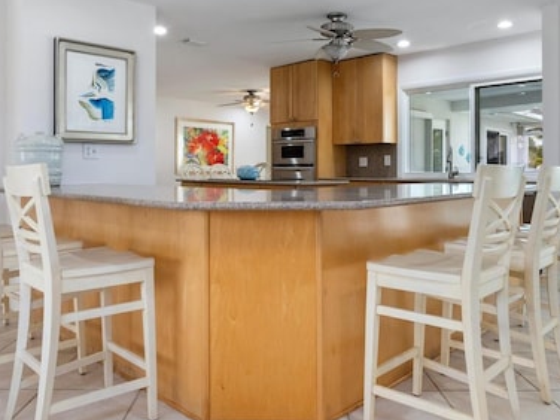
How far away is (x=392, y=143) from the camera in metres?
6.22

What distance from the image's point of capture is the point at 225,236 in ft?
6.57

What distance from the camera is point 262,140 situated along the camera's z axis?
10.9m

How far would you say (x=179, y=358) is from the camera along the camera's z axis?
216 cm

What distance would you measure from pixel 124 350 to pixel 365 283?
42.3 inches

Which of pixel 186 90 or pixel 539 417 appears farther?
pixel 186 90

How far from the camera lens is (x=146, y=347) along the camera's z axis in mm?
2018

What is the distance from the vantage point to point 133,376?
2451mm

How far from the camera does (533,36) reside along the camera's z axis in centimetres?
517

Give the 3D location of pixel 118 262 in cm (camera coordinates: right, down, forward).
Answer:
(-64, 20, 199)

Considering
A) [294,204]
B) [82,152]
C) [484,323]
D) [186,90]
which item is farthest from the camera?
[186,90]

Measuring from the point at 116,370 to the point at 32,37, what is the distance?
2.38 metres

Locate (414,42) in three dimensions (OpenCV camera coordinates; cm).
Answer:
(148, -185, 544)

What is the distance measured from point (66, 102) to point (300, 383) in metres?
2.68

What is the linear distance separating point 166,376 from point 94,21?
279cm

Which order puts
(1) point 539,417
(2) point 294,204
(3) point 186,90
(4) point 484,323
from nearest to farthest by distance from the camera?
(2) point 294,204 → (1) point 539,417 → (4) point 484,323 → (3) point 186,90

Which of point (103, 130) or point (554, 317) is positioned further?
point (103, 130)

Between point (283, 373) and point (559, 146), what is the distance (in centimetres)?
348

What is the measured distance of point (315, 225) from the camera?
200 cm

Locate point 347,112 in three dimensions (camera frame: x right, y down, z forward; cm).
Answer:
(85, -124, 628)

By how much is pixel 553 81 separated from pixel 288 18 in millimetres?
2356

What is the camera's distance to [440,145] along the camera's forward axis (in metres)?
6.20

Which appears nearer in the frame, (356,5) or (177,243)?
(177,243)
